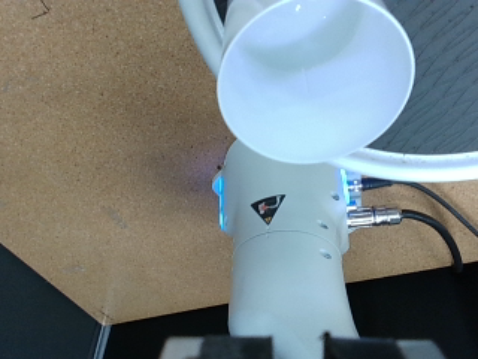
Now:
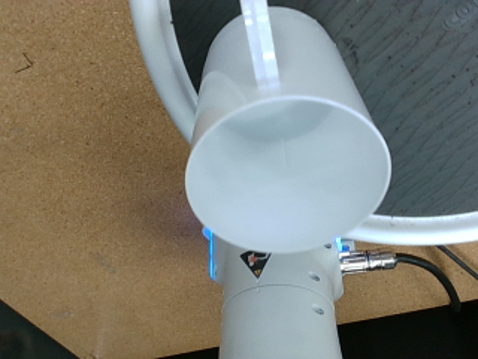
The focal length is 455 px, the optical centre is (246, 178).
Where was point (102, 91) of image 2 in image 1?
[117, 40]
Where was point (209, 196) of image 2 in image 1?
[236, 109]
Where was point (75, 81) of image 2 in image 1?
[91, 29]
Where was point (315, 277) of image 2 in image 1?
[324, 225]
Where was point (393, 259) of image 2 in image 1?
[399, 215]
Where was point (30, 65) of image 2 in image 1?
[47, 11]
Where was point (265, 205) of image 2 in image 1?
[287, 124]
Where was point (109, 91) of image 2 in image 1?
[124, 40]
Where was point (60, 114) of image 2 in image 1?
[75, 63]
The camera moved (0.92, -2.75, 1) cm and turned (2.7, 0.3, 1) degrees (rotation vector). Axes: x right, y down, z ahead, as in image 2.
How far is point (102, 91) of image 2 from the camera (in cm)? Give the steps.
Same point in image 1: (117, 40)
Lens distortion: small
Corrected for the turn = (117, 40) rotated by (-2.7, -0.3, -1) degrees = (114, 65)
Disparity in y = 65 - 91 = -26 px
Pixels from centre = 65 - 178 = -113 px
Depth = (focal length * move down - pixels from centre * move ahead) / disparity = (455 * (-2.75) - (-113) * 1) / (-26) = (-1251.25 - (-113)) / (-26) = -1138.25 / (-26) = 43.8 cm
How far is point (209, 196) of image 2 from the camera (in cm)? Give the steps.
Same point in image 1: (236, 109)
Lens distortion: small
Corrected for the turn = (236, 109) rotated by (-2.7, -0.3, -1) degrees = (233, 131)
Disparity in y = 131 - 196 = -65 px
Pixels from centre = 131 - 178 = -47 px
Depth = (focal length * move down - pixels from centre * move ahead) / disparity = (455 * (-2.75) - (-47) * 1) / (-65) = (-1251.25 - (-47)) / (-65) = -1204.25 / (-65) = 18.5 cm
